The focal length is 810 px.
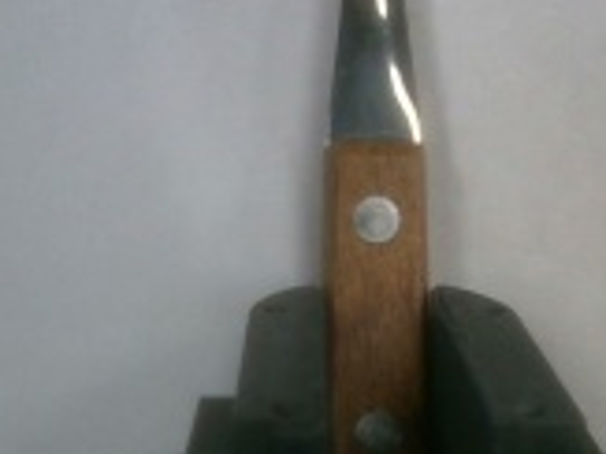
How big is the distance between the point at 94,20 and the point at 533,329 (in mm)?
79

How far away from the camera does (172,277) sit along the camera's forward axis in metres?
0.115

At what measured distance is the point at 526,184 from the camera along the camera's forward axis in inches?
4.57

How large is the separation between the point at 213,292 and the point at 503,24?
58 millimetres

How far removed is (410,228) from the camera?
91 mm

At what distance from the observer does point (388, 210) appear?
91mm

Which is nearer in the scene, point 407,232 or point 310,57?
point 407,232

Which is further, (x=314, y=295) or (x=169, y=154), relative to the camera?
(x=169, y=154)

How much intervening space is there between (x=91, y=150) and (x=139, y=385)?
0.115 feet

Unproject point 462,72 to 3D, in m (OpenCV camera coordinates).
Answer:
(0.023, -0.022, 0.120)

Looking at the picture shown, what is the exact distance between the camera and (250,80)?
0.121 meters

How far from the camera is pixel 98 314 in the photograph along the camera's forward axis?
4.50 inches

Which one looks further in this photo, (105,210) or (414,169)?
(105,210)

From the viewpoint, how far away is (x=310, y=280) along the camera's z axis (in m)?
0.114

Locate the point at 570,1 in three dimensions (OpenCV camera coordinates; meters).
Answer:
(0.039, -0.033, 0.122)

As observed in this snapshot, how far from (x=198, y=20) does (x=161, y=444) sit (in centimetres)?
6.2

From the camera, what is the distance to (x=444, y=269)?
0.114 meters

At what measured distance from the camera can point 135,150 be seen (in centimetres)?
11.9

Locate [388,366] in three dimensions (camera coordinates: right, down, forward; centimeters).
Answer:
(0.9, 1.5, 8.7)

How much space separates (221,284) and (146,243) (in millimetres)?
12
